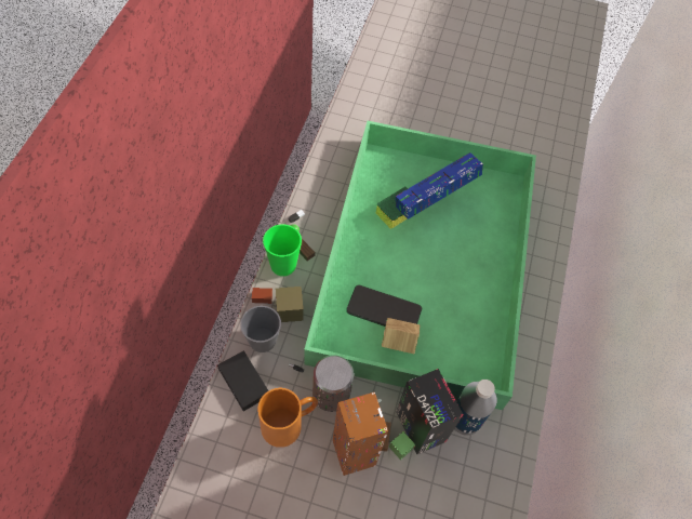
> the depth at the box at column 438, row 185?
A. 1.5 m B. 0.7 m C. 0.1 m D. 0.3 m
A
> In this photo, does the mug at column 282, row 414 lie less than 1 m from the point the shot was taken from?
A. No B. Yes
A
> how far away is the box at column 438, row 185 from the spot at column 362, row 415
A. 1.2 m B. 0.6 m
B
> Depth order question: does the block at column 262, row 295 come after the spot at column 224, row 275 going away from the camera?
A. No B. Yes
A
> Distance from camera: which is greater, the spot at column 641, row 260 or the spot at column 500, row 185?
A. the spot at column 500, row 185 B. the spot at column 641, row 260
A
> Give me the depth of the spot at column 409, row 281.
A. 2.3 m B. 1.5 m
B
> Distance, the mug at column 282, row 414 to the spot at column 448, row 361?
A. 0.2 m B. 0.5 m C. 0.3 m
C
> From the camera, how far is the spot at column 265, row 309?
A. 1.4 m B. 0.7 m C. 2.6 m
A
